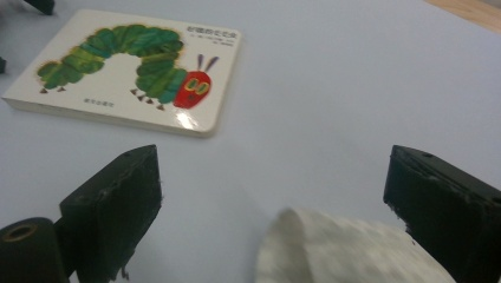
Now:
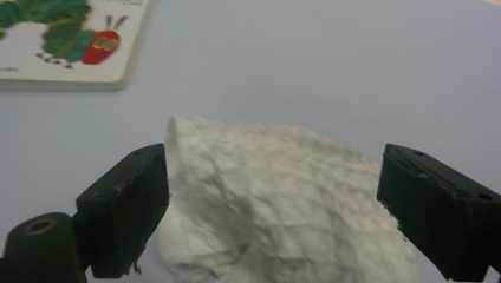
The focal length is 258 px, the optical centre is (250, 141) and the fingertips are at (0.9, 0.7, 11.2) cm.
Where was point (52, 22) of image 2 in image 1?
[146, 56]
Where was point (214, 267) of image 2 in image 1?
out of view
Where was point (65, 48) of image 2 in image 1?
[158, 87]
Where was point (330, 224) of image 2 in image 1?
out of view
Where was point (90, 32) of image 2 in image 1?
[182, 71]
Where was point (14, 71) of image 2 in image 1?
[110, 106]
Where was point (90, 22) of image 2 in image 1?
[182, 60]
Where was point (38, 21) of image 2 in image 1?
[133, 54]
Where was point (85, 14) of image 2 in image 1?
[178, 51]
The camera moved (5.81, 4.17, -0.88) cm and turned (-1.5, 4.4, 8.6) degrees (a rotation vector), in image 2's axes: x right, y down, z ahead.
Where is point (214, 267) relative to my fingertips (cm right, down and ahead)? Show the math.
Match in image 1: out of view, so can't triangulate
Estimated depth ≈ 13.9 cm
Right of the camera = (x - centre x) · depth / focal length = (214 - 250) · 13.9 / 258 = -1.9 cm
Down from the camera = (y - centre y) · depth / focal length = (267 - 141) · 13.9 / 258 = 6.8 cm
Offset = (right, down, depth) - fingertips = (-1.9, 6.8, 13.9) - (0.9, 0.7, 11.2) = (-2.8, 6.1, 2.7) cm
Would closing now pinch that exact spot? no
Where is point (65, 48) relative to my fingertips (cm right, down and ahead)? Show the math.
Match in image 1: (158, 87)
Lens distortion: small
Without the rotation = (158, 87) rotated by (1.5, -4.4, -8.6) degrees = (127, 95)
Parallax in x = 127 - 65 = 62 px
Pixels from centre = 127 - 250 = -123 px
Depth = (focal length · move right - pixels from centre · move ahead) / parallax = (258 · 5.81 - (-123) · (-0.88)) / 62 = (1498.98 - 108.24) / 62 = 1390.74 / 62 = 22.4 cm
Right of the camera = (x - centre x) · depth / focal length = (65 - 250) · 22.4 / 258 = -16.1 cm
Down from the camera = (y - centre y) · depth / focal length = (48 - 141) · 22.4 / 258 = -8.1 cm
Offset = (right, down, depth) - fingertips = (-16.1, -8.1, 22.4) - (0.9, 0.7, 11.2) = (-17.0, -8.8, 11.2) cm
Would closing now pinch that exact spot? no
